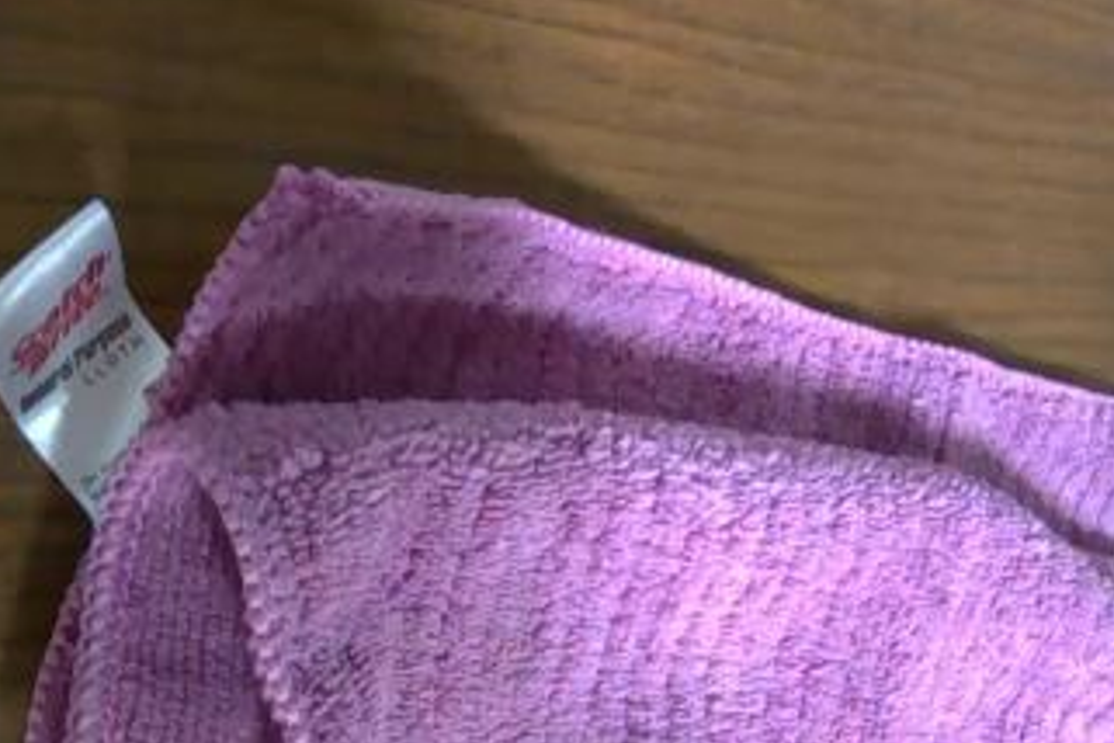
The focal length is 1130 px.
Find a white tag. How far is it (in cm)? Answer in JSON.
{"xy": [67, 345], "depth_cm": 13.8}
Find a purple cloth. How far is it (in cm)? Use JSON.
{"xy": [643, 612], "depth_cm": 16.7}
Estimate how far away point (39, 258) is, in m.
0.135
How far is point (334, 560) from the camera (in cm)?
13.9
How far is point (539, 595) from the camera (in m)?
0.157
